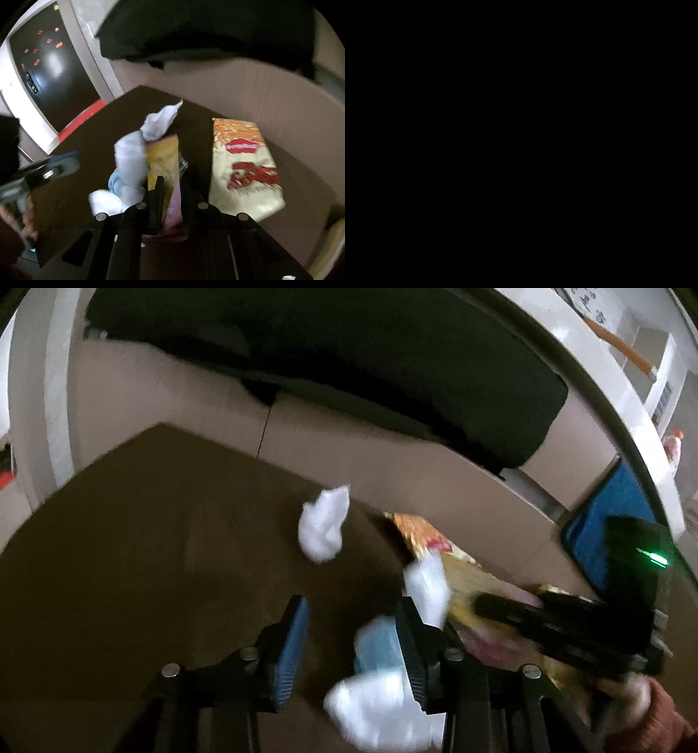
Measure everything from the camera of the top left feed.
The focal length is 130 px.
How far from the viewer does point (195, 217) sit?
7.0 centimetres

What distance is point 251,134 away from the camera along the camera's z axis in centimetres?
15.4

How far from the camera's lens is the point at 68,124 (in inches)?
67.48

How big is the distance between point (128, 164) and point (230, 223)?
0.333ft

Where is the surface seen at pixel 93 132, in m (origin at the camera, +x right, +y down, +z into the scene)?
(-0.193, -0.032, 0.288)

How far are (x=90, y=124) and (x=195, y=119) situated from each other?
0.934 feet

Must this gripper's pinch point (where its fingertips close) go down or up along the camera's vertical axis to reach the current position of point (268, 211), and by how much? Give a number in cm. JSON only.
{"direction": "down", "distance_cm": 2.2}

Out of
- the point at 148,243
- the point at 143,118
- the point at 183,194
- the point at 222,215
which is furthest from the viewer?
the point at 143,118

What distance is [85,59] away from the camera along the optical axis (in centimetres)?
47.2

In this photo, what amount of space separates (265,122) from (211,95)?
10.5 cm

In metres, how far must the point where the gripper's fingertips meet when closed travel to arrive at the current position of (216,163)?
0.055

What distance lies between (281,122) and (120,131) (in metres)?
0.287

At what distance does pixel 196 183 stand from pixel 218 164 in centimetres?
3.7

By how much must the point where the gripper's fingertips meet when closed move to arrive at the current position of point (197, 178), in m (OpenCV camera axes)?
(0.032, 0.004, 0.032)

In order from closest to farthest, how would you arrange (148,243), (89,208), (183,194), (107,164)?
(183,194) → (148,243) → (89,208) → (107,164)

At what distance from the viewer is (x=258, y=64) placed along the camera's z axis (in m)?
0.112

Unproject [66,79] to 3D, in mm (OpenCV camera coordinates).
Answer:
(-1572, -996, 1323)

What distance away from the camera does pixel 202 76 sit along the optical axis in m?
0.203

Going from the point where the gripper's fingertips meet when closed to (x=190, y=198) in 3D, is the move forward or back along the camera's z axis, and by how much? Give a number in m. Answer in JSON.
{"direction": "back", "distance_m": 0.042}

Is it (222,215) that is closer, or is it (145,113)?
(222,215)

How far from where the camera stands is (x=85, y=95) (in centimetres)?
166.9

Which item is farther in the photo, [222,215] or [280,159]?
[280,159]

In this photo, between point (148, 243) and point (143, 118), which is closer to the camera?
point (148, 243)

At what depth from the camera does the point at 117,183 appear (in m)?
0.126

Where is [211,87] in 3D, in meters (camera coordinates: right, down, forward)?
(0.069, -0.101, 0.205)

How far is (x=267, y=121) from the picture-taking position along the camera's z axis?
6.00 inches

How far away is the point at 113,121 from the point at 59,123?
7.178ft
